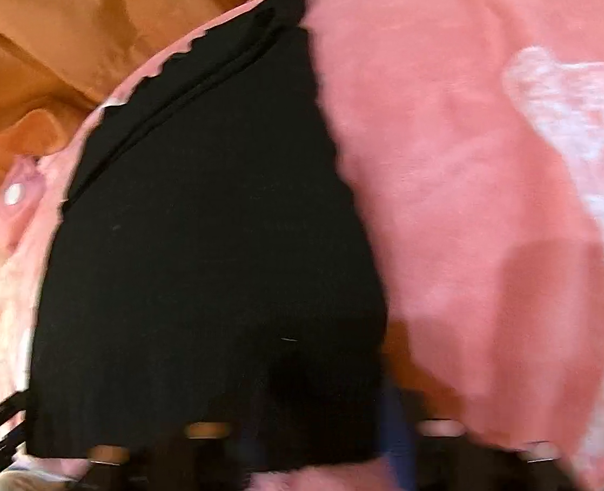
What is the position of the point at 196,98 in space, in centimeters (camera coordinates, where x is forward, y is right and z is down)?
(28.6, -10.0, -14.3)

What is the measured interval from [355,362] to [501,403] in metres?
0.058

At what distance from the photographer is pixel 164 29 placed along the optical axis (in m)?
0.438

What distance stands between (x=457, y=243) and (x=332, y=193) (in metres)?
0.066

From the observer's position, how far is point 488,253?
0.123 metres

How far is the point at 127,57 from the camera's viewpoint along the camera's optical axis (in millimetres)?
466

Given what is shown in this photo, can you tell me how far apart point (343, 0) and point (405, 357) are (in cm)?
33.9

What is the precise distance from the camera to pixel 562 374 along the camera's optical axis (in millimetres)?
85

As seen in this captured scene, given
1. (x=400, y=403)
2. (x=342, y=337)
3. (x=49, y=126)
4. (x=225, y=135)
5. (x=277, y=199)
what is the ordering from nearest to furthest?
(x=400, y=403), (x=342, y=337), (x=277, y=199), (x=225, y=135), (x=49, y=126)

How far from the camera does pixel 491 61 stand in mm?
170

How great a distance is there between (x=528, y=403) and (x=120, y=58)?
26.71 inches

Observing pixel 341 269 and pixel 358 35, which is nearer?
pixel 341 269

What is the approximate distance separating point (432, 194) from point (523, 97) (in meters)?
0.096

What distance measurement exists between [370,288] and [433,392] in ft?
0.163

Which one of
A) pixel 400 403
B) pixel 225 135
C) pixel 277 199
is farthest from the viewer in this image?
pixel 225 135

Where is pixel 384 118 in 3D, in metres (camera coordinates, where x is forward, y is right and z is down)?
(0.187, 0.049, -0.078)

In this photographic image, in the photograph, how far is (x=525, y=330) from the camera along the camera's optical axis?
3.94 inches

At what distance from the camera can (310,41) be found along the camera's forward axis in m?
0.265

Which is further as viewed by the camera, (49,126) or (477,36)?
(49,126)

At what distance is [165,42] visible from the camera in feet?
1.508

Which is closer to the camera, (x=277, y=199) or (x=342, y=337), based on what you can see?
(x=342, y=337)

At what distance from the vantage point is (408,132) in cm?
17.4

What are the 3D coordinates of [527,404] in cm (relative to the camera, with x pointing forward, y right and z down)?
(8.8, 8.0, 5.4)
